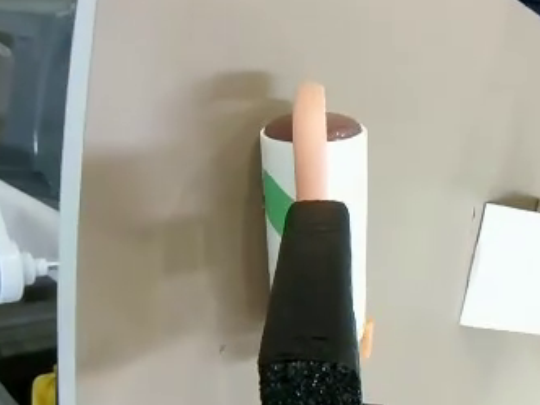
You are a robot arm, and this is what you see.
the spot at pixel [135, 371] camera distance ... 23.9 centimetres
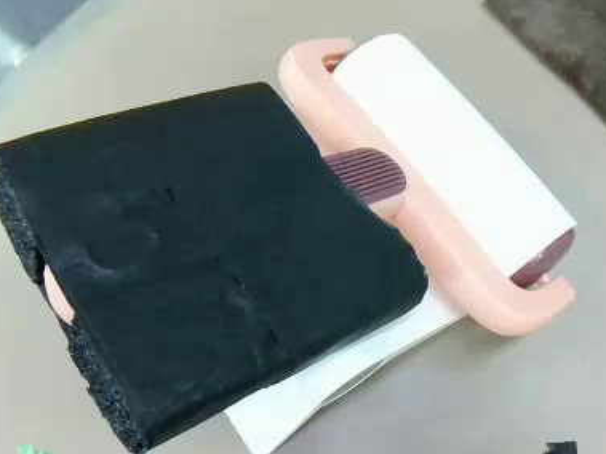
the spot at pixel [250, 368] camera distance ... 11.8 centimetres
